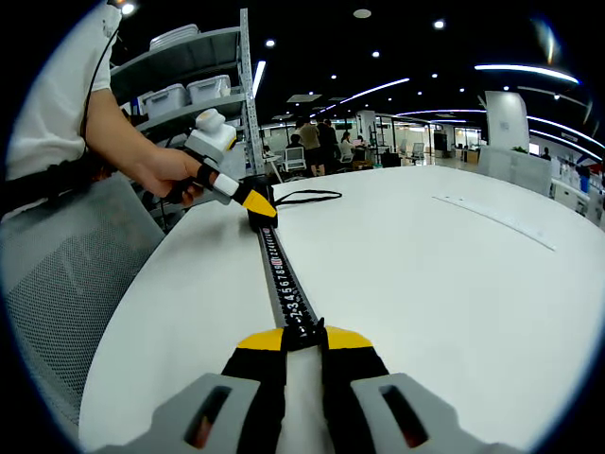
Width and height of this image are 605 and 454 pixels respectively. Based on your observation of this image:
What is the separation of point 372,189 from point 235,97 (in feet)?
3.071

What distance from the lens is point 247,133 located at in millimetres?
1492

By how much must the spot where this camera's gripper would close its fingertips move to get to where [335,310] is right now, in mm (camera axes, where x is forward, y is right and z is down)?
(19, 18, -3)

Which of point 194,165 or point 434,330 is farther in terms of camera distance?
point 194,165

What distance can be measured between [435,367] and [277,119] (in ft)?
21.345

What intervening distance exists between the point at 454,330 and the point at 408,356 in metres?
0.041

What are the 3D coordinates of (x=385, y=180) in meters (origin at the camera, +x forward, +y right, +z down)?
(0.563, 0.243, -0.164)

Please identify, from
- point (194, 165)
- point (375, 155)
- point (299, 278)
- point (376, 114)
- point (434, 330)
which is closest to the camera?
point (434, 330)

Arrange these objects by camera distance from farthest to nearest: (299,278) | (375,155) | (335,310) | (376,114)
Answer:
(376,114), (375,155), (299,278), (335,310)

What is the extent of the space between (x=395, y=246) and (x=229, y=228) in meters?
0.275

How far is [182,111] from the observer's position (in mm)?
797

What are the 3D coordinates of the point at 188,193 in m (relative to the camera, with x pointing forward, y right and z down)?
(0.273, -0.185, -0.064)

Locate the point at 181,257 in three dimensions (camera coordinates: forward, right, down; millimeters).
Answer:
(259, -189, 36)

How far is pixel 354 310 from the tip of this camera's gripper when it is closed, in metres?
0.036

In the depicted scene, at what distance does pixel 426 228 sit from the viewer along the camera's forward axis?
24.4cm

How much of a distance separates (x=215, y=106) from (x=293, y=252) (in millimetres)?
1077

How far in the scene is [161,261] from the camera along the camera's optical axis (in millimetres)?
254

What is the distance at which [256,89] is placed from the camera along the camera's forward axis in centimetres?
336.6

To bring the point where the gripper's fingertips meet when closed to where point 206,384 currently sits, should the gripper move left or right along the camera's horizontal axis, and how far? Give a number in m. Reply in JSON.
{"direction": "left", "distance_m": 0.038}

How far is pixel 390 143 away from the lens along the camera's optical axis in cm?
533.9

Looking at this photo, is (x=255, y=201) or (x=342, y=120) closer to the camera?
(x=255, y=201)

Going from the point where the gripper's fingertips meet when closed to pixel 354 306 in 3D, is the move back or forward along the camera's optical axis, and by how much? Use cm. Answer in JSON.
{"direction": "forward", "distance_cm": 1.9}

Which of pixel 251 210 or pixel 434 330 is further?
pixel 251 210

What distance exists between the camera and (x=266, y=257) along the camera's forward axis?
21.9 cm

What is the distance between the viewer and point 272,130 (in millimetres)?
5466

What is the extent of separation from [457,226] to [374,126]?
237.63 inches

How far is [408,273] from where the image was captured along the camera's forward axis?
16.7 cm
